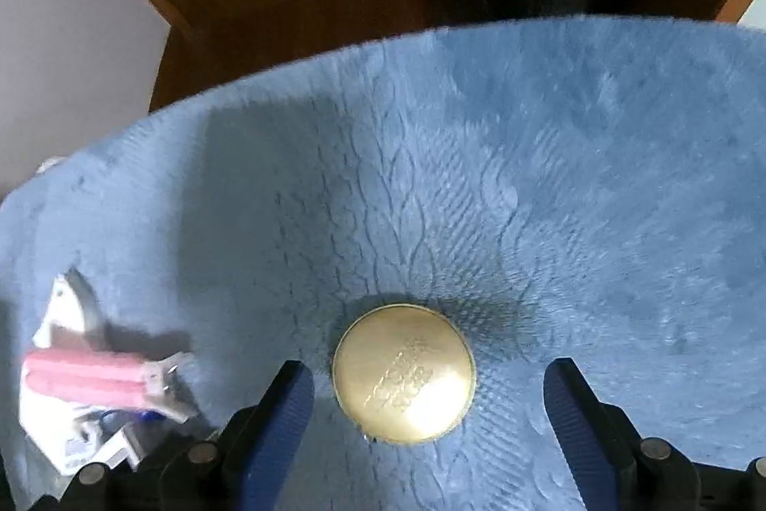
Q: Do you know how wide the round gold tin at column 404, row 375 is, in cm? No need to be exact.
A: Approximately 5 cm
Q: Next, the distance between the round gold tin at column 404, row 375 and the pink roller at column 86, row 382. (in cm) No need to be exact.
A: Approximately 15 cm
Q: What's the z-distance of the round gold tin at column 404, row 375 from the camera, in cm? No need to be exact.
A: Approximately 14 cm
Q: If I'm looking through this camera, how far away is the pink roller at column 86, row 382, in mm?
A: Approximately 141 mm
